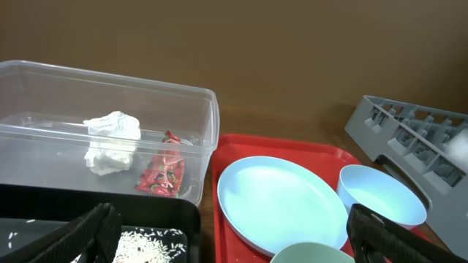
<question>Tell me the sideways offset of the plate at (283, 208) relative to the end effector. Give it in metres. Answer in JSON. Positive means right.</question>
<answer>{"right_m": 0.070}</answer>
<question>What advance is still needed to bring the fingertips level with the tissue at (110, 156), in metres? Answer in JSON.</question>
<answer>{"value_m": 0.199}</answer>
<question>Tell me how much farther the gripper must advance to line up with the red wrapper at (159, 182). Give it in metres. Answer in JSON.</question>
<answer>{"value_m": 0.186}</answer>
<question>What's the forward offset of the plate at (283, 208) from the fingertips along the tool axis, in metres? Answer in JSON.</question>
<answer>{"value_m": 0.187}</answer>
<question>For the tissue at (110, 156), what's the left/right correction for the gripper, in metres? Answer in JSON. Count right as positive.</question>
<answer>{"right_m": -0.167}</answer>
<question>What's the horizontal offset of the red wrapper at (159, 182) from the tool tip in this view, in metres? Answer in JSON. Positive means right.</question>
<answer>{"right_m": -0.101}</answer>
